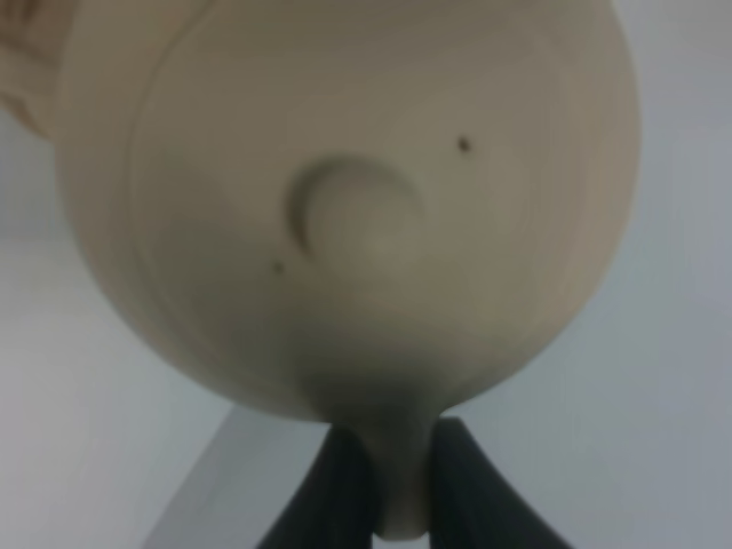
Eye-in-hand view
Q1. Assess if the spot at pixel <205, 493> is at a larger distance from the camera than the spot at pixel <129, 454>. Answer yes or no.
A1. yes

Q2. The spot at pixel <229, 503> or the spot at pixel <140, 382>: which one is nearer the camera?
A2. spot at pixel <140, 382>

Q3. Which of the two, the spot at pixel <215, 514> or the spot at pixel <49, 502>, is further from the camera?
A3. spot at pixel <215, 514>

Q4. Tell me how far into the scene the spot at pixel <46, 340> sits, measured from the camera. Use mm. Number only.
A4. 255

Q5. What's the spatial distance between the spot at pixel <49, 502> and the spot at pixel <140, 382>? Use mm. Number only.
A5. 72

